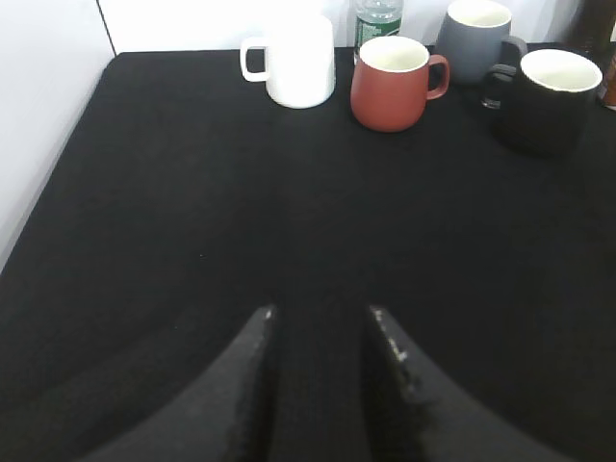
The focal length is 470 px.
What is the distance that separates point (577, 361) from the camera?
35.9cm

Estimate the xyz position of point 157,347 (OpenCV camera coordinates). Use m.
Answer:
(-0.117, 0.103, 0.369)

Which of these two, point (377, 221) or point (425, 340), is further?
point (377, 221)

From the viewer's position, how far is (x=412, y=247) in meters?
0.433

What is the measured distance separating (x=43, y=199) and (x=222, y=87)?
0.254 meters

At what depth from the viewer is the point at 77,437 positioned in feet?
1.068

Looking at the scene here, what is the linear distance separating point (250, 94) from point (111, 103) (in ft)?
0.560

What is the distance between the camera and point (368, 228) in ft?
1.472

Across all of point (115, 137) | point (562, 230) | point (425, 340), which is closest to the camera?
point (425, 340)

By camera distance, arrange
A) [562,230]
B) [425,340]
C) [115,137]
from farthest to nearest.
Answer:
[115,137]
[562,230]
[425,340]

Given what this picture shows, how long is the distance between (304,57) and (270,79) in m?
0.056

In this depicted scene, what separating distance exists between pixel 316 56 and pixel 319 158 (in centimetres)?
12.7

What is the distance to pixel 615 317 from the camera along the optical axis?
0.384 meters

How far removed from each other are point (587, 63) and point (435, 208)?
236 mm

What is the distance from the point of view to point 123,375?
0.354m

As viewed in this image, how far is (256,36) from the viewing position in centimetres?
67.0

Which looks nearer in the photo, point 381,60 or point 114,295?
point 114,295

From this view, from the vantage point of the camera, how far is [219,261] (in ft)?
1.391

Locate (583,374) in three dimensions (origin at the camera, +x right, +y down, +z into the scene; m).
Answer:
(0.203, 0.118, 0.352)

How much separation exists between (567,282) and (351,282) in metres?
0.183

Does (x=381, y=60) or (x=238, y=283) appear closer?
(x=238, y=283)

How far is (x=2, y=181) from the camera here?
1.526ft

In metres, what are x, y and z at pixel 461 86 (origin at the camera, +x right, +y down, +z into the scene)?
(0.196, -0.165, 0.609)
